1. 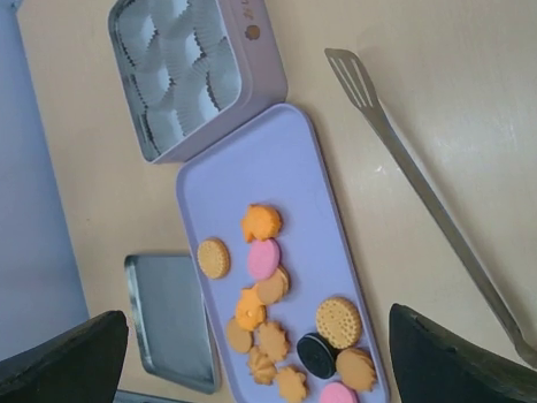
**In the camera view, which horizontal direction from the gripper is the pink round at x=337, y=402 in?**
right

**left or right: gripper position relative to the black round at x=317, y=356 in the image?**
left

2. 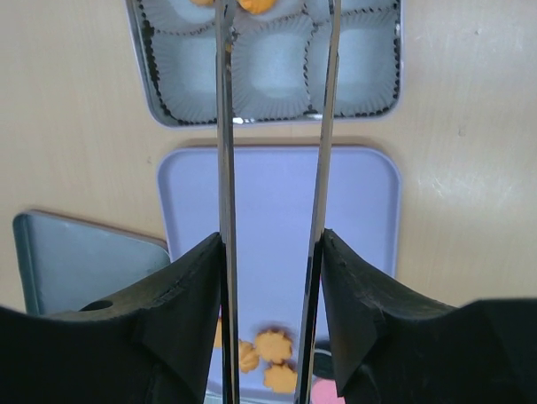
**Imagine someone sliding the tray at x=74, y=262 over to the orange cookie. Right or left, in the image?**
right

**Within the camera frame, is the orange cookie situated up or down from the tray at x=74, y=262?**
down

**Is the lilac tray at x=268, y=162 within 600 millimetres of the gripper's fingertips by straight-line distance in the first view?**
yes

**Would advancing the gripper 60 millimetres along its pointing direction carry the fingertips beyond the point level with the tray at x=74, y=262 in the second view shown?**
no

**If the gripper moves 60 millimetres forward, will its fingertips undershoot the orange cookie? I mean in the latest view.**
no

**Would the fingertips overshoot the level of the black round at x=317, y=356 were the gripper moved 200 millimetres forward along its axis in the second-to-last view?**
yes

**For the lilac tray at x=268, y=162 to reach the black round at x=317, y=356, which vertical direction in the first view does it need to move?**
down

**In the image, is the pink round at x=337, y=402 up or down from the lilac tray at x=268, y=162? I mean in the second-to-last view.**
down

